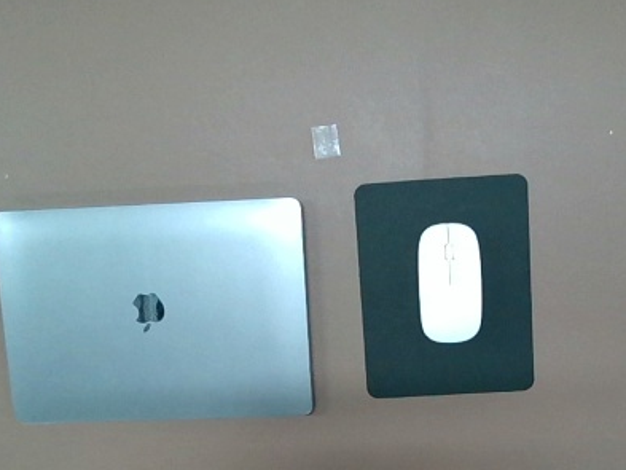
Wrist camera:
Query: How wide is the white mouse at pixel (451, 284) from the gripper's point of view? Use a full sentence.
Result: A gripper closing on the white mouse at pixel (451, 284) needs an opening of about 2.4 inches.
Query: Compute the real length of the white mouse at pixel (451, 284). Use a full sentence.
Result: Measured end to end, the white mouse at pixel (451, 284) is approximately 4.5 inches.
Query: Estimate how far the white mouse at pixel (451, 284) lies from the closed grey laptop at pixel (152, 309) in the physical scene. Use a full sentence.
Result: The actual distance between the closed grey laptop at pixel (152, 309) and the white mouse at pixel (451, 284) is close to 11.4 inches.
